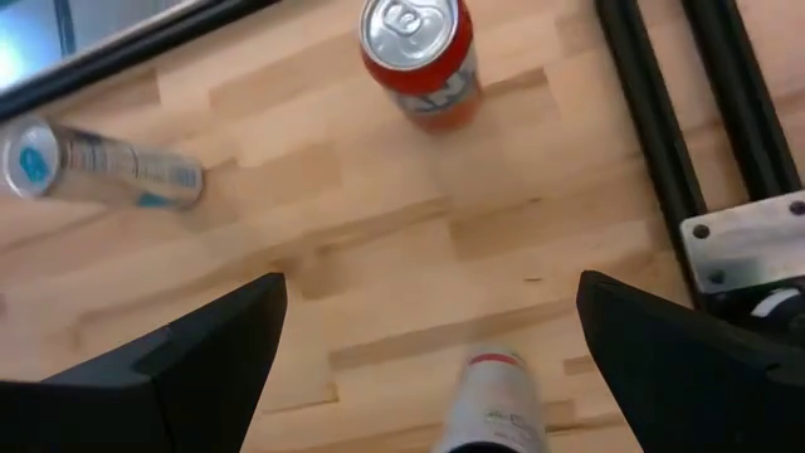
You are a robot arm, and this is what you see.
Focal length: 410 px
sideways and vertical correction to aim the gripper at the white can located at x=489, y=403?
right: 34mm, then down: 101mm
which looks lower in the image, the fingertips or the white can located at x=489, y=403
the white can located at x=489, y=403
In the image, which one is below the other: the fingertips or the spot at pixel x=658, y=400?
the spot at pixel x=658, y=400
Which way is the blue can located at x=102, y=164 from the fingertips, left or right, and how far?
left: 224mm
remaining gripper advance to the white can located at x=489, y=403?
67mm
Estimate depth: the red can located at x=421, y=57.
220mm
